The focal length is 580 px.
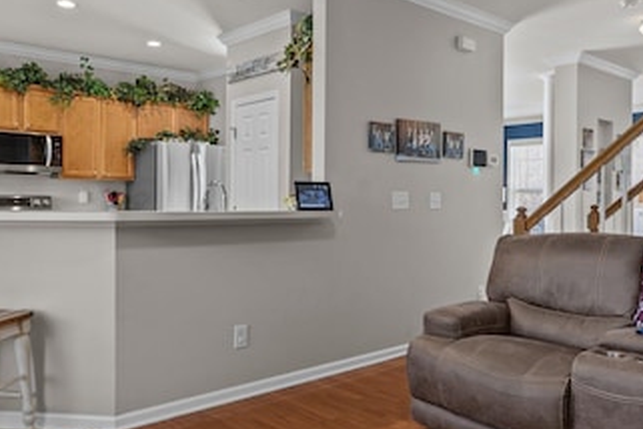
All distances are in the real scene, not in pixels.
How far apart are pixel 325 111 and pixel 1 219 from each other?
204 cm

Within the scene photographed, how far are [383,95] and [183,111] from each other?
10.8 feet

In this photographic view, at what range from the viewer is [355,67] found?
398cm

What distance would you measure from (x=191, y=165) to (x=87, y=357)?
3.49m

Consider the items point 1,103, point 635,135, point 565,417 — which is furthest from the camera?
point 1,103

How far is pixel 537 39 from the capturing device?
5.82 metres

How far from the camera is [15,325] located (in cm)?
264

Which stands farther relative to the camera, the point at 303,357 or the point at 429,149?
the point at 429,149

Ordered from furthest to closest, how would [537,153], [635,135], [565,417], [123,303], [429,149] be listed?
[537,153] > [429,149] > [635,135] > [123,303] > [565,417]

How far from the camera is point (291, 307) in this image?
365 centimetres

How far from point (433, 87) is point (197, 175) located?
9.04 ft

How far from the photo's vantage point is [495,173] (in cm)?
514

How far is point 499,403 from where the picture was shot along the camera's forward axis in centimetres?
249

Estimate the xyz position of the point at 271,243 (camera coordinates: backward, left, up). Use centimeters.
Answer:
(-352, 32, -18)

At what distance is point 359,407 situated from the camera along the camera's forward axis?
10.8ft

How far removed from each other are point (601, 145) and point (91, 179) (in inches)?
233

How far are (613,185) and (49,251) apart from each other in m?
4.03

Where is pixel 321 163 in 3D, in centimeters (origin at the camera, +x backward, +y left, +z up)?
(-385, 1, 34)

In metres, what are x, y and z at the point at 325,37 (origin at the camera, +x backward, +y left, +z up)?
(-3.78, -0.02, 1.16)

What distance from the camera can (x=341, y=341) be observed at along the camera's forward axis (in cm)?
398

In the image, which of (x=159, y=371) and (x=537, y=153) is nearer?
(x=159, y=371)

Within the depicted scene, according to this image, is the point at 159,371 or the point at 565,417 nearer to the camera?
the point at 565,417

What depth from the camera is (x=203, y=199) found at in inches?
239
